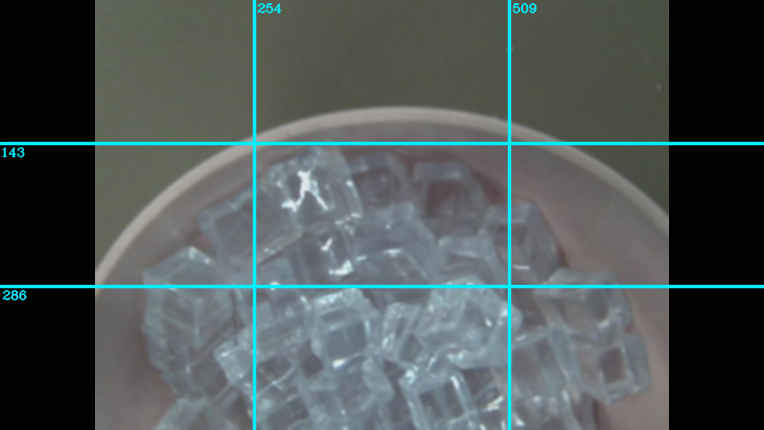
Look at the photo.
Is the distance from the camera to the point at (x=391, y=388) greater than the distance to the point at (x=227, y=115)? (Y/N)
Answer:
N
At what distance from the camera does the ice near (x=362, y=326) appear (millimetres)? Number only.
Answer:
154
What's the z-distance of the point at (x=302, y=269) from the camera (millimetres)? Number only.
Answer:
151
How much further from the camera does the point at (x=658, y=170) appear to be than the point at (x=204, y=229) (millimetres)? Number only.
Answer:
68
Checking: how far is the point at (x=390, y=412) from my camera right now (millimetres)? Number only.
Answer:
161
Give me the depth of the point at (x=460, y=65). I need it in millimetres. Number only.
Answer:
205
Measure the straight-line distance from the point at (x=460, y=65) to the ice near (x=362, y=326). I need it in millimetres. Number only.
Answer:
125
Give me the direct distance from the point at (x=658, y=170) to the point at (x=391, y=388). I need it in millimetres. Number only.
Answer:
158
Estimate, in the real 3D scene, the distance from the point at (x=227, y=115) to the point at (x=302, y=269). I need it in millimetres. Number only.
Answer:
100
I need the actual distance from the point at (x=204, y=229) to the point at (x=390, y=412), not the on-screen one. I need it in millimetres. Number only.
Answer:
92
